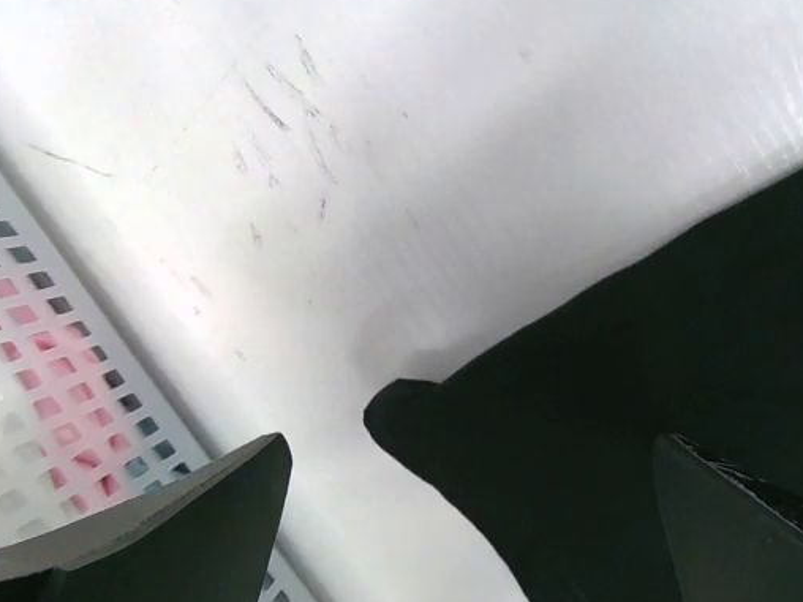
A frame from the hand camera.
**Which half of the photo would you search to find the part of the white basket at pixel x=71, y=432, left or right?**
Left

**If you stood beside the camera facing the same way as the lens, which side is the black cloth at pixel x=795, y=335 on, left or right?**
Right

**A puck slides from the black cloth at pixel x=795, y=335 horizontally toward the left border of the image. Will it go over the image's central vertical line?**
Yes

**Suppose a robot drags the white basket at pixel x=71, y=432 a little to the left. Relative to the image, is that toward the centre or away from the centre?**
Away from the centre

